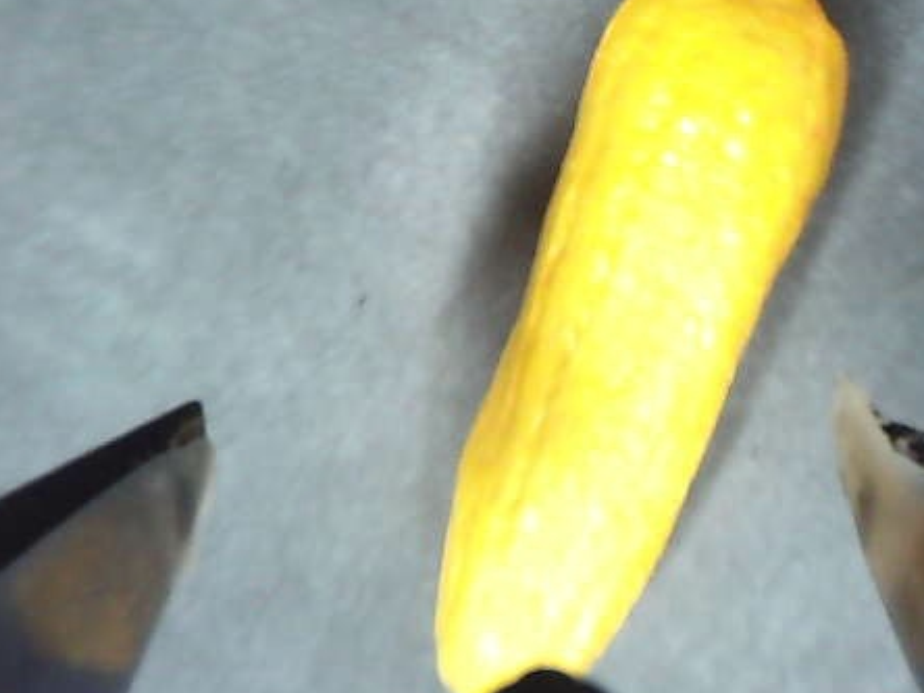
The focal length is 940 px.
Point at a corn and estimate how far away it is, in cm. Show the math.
Location: (652, 311)
Edges: (523, 305), (733, 374)
Size in the image = √((733 - 523)² + (374 - 305)²) = 221 px
Real size ≈ 3.4 cm
Distance from the camera = focal length · real size / size in the image = 940 · 3.4 / 221 = 14.5 cm
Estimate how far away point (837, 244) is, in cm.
16.8
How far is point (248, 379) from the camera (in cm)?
18.9
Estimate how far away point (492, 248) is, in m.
0.178
